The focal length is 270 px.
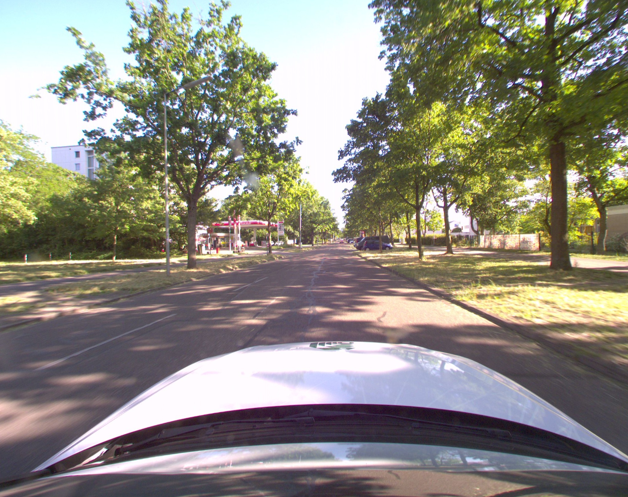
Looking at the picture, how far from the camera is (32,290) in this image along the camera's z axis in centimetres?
1070

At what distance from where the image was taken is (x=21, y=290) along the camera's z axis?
35.5 feet

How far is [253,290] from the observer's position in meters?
8.72

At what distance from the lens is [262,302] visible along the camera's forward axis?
6.93 m

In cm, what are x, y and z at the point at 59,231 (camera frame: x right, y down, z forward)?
(-3183, -219, 3578)

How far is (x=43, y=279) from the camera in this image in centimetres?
1394

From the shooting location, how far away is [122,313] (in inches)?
277

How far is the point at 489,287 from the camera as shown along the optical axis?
25.0 ft

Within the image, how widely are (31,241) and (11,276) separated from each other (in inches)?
1205

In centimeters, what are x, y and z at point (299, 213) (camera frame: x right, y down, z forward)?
(-230, -605, 4680)

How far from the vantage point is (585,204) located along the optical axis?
1821 cm

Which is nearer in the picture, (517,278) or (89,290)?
(517,278)

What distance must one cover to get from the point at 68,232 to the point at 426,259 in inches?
1599

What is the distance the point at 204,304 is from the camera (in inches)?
292

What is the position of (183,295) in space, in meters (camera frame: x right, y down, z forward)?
(-4.22, 1.49, 9.16)

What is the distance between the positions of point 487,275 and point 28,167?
5082cm

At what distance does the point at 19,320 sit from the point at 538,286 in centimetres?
1317

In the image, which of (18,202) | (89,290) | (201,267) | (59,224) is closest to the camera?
(89,290)

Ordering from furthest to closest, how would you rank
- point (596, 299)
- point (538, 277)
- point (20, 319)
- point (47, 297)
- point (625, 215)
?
1. point (625, 215)
2. point (47, 297)
3. point (538, 277)
4. point (20, 319)
5. point (596, 299)

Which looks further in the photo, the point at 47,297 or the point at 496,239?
the point at 496,239

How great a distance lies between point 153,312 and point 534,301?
8.80 metres

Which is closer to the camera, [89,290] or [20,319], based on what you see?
[20,319]

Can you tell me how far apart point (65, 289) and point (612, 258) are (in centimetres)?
2539
